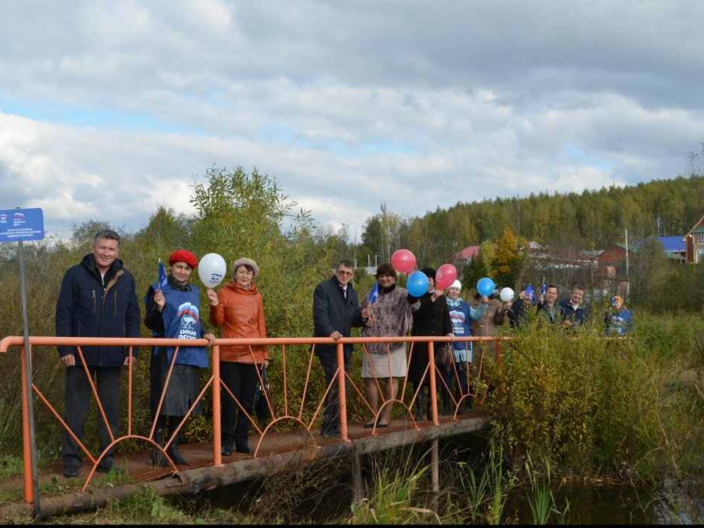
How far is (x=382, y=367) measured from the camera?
7.32 meters

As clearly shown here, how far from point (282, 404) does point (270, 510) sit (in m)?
2.74

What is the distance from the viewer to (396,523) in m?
5.01

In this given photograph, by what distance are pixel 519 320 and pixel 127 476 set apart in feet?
16.2

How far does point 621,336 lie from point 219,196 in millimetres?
5063

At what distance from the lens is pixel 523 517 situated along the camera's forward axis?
23.7 ft

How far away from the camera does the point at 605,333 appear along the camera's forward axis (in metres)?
8.58

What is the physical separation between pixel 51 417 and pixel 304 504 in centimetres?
273

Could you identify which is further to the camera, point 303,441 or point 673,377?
point 673,377

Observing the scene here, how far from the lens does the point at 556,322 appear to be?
8.18 metres

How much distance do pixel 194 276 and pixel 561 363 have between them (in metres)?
4.22

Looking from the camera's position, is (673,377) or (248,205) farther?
(673,377)

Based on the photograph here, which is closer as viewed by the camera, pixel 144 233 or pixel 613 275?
pixel 144 233

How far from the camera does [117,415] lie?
5.25 metres

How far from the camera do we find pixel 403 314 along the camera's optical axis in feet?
24.4

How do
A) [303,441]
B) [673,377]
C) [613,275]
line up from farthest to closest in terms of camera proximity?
[613,275], [673,377], [303,441]

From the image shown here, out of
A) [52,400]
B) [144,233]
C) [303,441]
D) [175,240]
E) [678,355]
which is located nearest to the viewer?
[303,441]

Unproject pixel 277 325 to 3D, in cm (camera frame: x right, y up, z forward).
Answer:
(-85, -71, 832)

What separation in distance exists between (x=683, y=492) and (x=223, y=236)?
5425mm

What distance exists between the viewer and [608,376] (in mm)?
8052

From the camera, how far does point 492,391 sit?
867cm

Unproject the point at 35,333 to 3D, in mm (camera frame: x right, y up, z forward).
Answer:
(-3373, -744, 7723)

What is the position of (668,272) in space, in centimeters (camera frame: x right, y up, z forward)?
(2038, -52, 4652)
